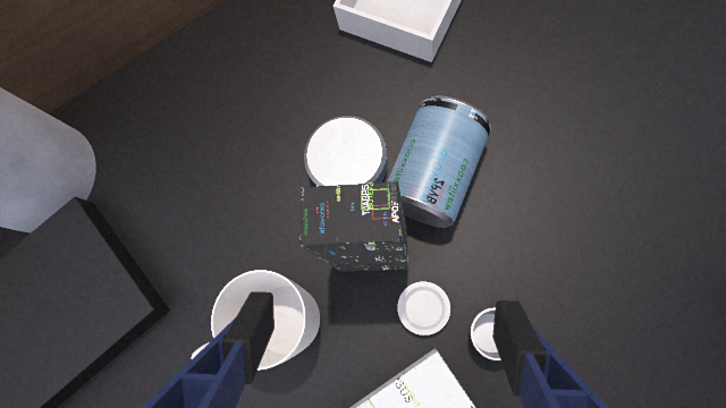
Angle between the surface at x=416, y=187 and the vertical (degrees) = 83
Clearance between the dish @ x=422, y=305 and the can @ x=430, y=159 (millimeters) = 55
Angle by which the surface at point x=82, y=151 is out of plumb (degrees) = 0
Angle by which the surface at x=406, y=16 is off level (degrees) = 0
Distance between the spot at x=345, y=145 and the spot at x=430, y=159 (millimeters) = 98
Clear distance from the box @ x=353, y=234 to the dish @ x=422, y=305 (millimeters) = 16
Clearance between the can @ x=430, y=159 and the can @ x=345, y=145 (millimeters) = 11
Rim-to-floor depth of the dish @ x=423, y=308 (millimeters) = 9
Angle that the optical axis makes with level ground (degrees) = 75
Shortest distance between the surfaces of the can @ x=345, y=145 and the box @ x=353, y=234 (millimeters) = 31
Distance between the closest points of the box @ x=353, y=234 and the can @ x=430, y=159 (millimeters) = 11
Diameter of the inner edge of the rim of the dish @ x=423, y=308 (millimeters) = 41
